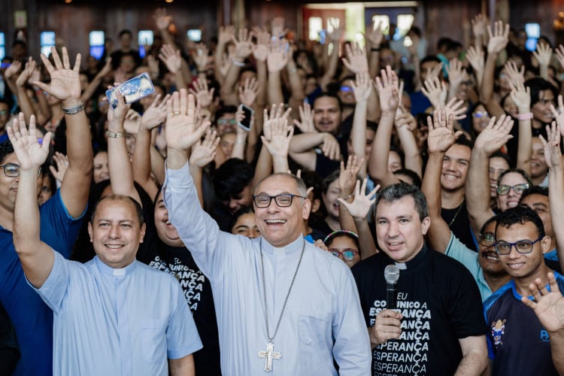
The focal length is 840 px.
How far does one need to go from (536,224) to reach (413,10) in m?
10.0

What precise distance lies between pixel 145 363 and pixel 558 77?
6.73 m

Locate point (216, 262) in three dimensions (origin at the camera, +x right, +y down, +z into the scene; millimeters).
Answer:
(-259, 295, 3328)

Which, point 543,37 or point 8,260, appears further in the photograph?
point 543,37

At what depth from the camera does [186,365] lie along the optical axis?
136 inches

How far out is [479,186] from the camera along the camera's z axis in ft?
14.9

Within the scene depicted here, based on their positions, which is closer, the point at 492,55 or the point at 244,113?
the point at 244,113

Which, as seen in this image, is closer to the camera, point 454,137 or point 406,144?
point 454,137

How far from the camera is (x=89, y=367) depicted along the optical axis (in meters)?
3.20

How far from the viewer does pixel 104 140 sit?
607cm

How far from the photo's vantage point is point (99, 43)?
43.2 ft

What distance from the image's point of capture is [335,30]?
8273mm

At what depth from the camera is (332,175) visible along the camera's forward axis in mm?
4898

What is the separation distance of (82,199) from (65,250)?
24 centimetres

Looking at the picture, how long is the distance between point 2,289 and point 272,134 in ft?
5.58

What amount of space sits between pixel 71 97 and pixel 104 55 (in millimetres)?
7319

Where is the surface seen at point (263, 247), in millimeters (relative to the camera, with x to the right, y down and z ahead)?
(-75, 240, 3441)

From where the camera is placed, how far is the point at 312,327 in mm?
3270

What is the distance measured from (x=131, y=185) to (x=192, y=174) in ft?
0.97

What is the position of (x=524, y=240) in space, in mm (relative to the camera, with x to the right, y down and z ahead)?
(1064, 229, 3705)

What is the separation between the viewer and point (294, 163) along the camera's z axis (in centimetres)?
568

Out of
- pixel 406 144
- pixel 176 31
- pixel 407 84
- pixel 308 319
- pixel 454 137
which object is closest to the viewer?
pixel 308 319

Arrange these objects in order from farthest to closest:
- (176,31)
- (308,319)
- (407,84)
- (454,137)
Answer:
1. (176,31)
2. (407,84)
3. (454,137)
4. (308,319)
